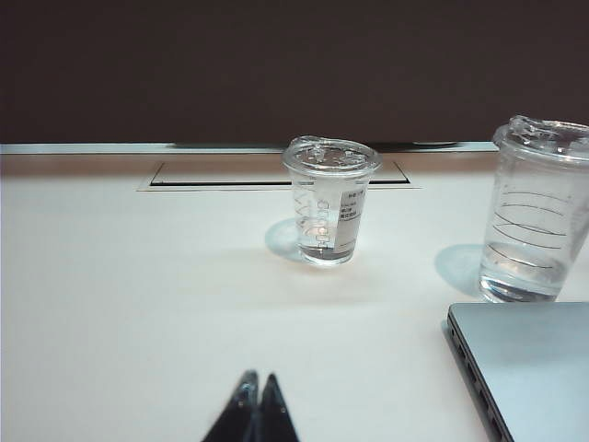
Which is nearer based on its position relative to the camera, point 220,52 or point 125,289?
point 125,289

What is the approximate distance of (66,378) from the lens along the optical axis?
0.294 metres

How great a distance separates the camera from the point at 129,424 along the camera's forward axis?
26.4cm

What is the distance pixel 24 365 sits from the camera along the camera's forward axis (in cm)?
30.4

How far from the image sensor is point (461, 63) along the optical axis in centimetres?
64.5

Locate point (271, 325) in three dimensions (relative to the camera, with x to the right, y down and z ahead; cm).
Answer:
(-2.5, 8.5, 34.5)

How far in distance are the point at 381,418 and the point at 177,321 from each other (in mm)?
178

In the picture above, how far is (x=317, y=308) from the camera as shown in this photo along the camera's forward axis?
367 millimetres

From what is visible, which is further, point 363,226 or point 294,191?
point 363,226

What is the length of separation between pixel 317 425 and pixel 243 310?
0.125 meters

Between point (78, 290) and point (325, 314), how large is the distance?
0.225 meters

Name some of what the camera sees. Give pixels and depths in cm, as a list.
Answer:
- coffee cup [536, 215]: 31.6 cm

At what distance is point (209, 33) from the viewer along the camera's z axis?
1.943 feet

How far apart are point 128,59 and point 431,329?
0.544m

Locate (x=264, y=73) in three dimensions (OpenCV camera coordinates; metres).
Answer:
(-0.057, -0.223, 0.627)

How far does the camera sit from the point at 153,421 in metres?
0.266

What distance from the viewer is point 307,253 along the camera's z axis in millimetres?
426

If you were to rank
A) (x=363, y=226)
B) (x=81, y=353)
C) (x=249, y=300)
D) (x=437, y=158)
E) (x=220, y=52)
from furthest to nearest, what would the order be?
(x=437, y=158), (x=220, y=52), (x=363, y=226), (x=249, y=300), (x=81, y=353)
